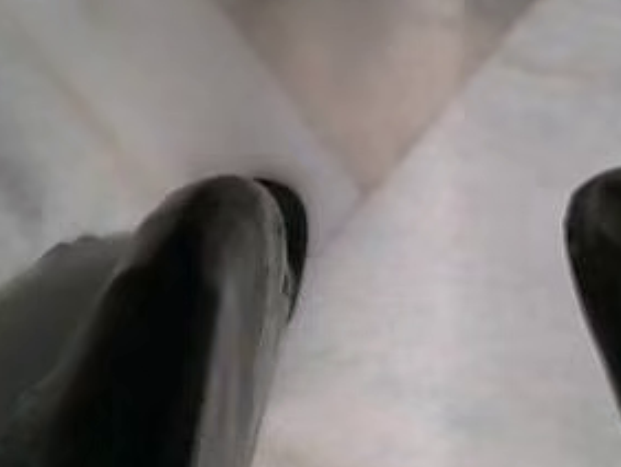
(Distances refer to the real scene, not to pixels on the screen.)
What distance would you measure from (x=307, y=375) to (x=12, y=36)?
1.040 feet

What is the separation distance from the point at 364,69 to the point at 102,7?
0.615ft

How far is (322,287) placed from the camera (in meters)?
0.635

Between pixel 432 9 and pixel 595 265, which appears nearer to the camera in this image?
pixel 595 265

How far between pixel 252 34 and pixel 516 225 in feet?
0.742

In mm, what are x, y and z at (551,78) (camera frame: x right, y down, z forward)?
(164, -106, 608)

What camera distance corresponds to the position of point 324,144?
0.624 m

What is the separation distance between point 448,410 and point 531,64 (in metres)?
0.249

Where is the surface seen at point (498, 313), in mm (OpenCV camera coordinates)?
(131, 56, 630)

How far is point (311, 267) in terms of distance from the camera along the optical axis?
2.081ft

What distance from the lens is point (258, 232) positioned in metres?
0.093

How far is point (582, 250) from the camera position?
0.100m

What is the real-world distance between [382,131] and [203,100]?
12.6cm

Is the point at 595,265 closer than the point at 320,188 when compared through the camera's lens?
Yes

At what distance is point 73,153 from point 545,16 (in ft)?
1.116

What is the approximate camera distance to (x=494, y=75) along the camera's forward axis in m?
0.610

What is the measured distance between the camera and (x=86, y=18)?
2.048ft

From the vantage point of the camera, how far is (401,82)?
2.020 ft

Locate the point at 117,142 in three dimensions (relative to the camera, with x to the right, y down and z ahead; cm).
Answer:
(-13.6, -6.5, 63.3)

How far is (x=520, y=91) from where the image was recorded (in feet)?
2.001
